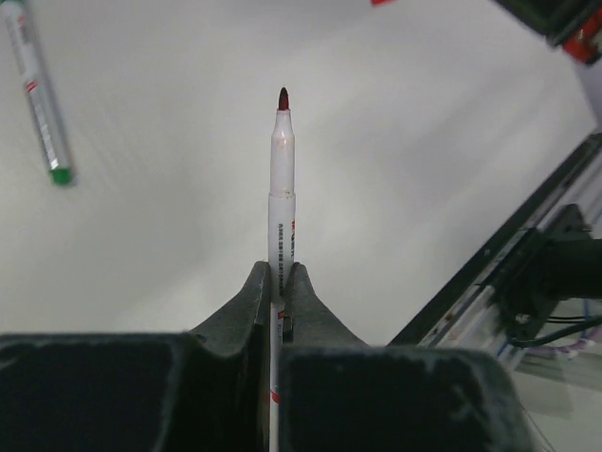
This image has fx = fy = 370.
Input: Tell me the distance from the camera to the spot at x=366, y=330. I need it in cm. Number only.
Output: 29.6
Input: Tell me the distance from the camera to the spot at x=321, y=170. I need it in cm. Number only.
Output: 29.1
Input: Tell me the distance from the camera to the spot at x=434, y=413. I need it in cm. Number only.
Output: 3.0
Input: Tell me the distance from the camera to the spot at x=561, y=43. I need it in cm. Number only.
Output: 11.2
